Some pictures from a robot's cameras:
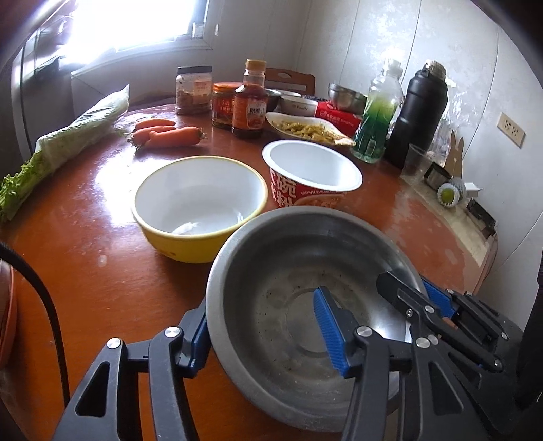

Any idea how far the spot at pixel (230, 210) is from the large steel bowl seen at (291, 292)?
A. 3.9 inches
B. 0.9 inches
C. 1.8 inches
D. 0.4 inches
A

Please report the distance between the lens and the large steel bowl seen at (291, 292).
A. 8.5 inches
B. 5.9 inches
B

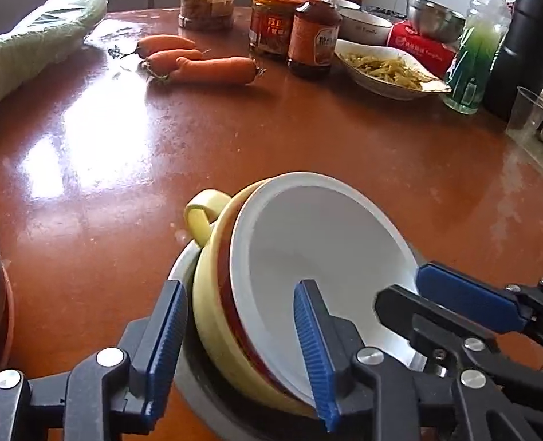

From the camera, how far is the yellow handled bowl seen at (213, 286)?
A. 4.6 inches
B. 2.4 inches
A

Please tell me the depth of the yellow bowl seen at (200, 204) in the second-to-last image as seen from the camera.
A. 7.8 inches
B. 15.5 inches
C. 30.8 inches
A

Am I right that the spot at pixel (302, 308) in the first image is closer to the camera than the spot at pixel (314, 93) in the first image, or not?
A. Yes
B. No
A

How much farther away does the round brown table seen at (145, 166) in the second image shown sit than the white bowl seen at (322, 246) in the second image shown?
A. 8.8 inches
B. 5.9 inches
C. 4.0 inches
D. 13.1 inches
C

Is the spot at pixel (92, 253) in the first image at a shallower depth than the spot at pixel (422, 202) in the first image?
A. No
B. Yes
B

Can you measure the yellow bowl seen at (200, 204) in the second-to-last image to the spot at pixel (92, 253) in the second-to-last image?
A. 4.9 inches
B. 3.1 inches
A

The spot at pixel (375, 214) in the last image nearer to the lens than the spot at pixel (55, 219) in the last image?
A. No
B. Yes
B

